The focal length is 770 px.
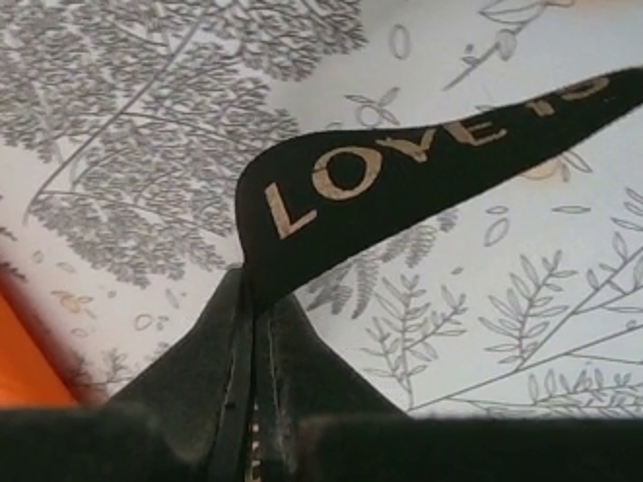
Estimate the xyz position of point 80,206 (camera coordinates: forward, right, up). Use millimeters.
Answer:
(232, -75, 11)

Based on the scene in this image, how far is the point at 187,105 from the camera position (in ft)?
0.624

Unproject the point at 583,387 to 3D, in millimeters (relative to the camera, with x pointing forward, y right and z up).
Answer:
(199, 65, -36)

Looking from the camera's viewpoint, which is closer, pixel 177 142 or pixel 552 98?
pixel 552 98

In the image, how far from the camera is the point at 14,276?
272mm

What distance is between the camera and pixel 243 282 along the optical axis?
0.135 m

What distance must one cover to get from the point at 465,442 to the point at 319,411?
0.160 feet

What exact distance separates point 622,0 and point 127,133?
0.127 meters

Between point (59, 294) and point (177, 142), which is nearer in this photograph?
point (177, 142)

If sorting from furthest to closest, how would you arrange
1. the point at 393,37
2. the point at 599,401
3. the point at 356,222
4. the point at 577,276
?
the point at 599,401
the point at 577,276
the point at 393,37
the point at 356,222

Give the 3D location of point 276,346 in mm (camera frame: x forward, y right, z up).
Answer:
(104, -6, -14)

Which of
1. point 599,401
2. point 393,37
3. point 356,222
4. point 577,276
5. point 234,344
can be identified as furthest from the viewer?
point 599,401

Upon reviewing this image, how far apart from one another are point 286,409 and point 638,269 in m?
0.115

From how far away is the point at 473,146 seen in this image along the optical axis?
5.15 inches

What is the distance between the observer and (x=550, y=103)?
134mm

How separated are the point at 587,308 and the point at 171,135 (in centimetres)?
11.1

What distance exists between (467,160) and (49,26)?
0.121 meters

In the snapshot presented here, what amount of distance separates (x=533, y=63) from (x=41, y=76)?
0.131 m

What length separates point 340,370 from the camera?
0.096 metres

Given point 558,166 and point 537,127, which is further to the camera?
point 558,166

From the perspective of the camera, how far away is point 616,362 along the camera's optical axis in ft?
0.622

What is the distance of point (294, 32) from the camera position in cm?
16.5

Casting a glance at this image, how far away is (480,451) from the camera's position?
0.114ft
